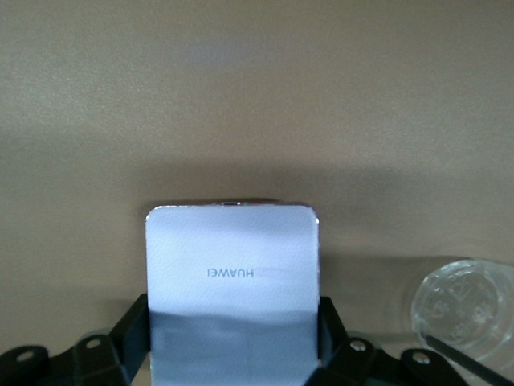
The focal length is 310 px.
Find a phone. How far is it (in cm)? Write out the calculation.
Position in the image: (233, 268)
Endpoints: (148, 293), (319, 293)
Apparent span = 319 - 148 = 171 px
Real span: about 7.5 cm
Depth = focal length * real span / apparent span = 310 * 7.5 / 171 = 13.6 cm
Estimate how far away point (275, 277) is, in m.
0.14
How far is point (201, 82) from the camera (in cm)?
14.1
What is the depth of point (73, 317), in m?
0.15
